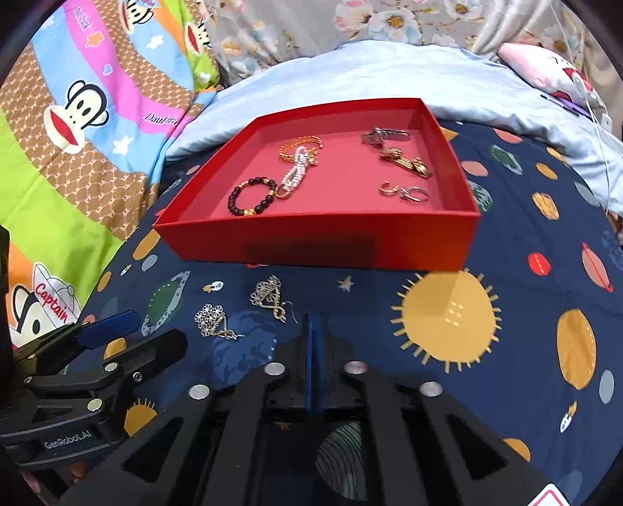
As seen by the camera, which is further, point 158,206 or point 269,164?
point 158,206

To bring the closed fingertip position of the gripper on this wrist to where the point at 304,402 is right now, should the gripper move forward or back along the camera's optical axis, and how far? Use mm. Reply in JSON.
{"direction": "back", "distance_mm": 62}

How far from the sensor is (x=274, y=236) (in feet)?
0.50

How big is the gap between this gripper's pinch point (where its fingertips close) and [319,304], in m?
0.03

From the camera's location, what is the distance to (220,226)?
0.507 feet

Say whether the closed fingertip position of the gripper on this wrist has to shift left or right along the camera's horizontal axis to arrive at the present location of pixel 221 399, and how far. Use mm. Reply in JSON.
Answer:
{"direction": "left", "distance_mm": 32}

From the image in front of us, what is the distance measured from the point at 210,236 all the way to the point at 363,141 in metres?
0.22

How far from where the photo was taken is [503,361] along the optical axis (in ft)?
0.32

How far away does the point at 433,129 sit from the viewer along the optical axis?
18.8cm

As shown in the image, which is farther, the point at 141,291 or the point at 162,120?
the point at 162,120

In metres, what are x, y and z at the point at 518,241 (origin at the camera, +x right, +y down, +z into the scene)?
(0.159, -0.016, 0.136)

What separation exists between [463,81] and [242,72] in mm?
1011

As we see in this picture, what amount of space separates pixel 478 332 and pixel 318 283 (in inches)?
4.26

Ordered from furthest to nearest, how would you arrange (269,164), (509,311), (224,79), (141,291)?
(224,79) > (269,164) > (141,291) > (509,311)

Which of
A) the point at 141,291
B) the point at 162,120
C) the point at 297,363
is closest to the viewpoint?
the point at 297,363

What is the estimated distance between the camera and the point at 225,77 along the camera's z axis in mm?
808

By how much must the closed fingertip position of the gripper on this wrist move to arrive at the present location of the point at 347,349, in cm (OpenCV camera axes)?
(1.3, -0.1, -3.6)

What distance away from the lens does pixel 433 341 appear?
0.12 metres

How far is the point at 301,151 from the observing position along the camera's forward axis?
0.847 ft

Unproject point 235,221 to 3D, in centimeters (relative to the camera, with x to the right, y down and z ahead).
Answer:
(-4.9, -2.6, 14.7)

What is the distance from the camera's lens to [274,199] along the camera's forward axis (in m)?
0.24

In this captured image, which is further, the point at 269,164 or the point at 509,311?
the point at 269,164

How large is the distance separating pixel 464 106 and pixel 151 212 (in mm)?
515

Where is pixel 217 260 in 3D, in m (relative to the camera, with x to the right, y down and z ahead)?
(-0.082, -0.001, 0.196)

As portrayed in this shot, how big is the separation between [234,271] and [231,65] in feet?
3.84

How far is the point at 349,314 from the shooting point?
0.14 metres

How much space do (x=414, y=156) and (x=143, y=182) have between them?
46.5cm
